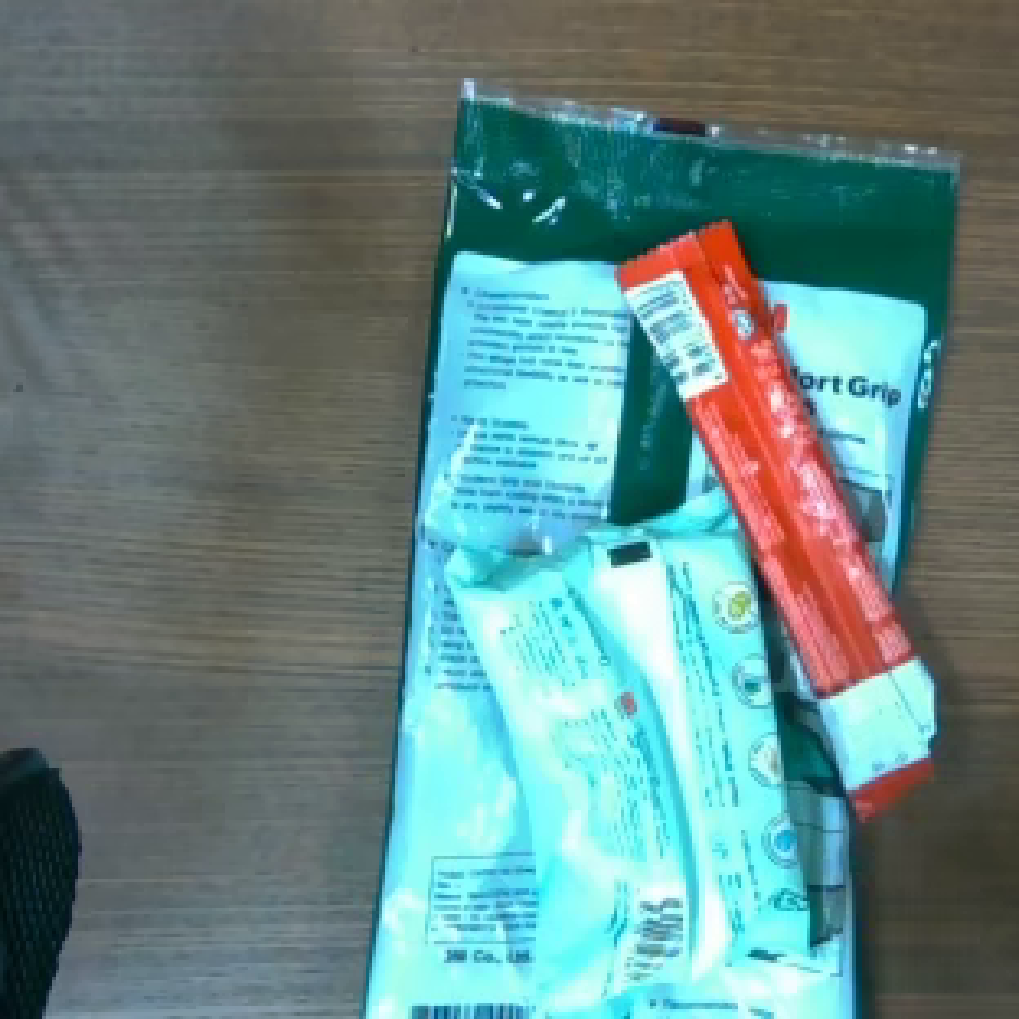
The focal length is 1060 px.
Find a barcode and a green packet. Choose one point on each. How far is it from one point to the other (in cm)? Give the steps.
Barcode: pixel (661, 302), depth: about 27.4 cm
Green packet: pixel (560, 452), depth: about 28.1 cm
Difference across the image: about 4.7 cm
Depth difference = 28.1 - 27.4 = 0.7 cm
Straight-line distance = sqrt(difference across the image^2 + depth difference^2) = sqrt(4.7^2 + 0.7^2) = 4.8 cm
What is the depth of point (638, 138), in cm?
29.0
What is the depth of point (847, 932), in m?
0.276
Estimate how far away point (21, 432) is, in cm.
28.7
